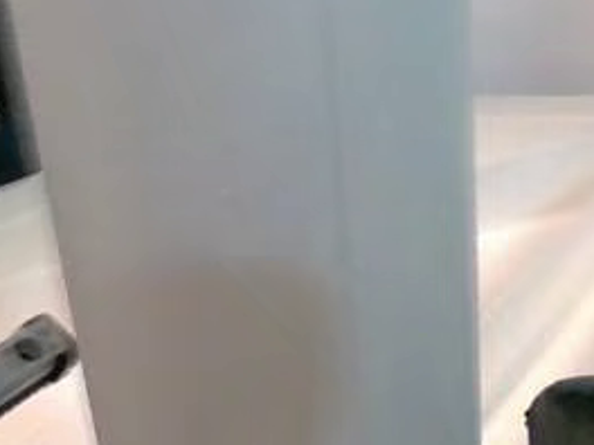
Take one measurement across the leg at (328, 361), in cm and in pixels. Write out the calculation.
True size ≈ 3.8 cm
Edges: (86, 379), (478, 350)
Size in the image = sqrt((478 - 86)^2 + (379 - 350)^2) = 393 px
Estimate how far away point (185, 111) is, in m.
0.07
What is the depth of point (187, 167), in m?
0.08
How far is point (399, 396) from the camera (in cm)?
8.6
